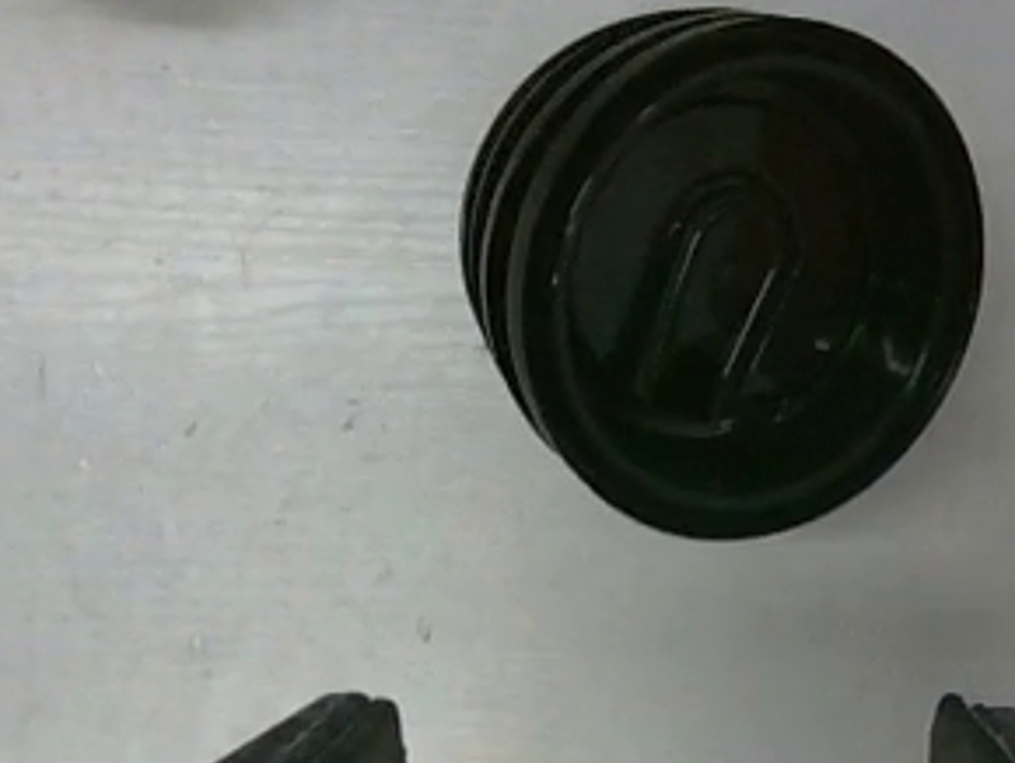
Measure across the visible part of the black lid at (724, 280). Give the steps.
Actual size ≈ 9.0 cm
Edge pixels: (724, 12), (724, 537)
Apparent size = 537 - 12 = 525 px
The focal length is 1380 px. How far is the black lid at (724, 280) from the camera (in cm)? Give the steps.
Depth = focal length · actual size / apparent size = 1380 · 9.0 / 525 = 23.7 cm
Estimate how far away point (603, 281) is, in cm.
24.3
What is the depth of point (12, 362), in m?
0.32
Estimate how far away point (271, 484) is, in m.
0.32
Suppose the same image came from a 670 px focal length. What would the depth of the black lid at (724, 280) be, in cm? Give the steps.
Depth = focal length · actual size / apparent size = 670 · 9.0 / 525 = 11.5 cm
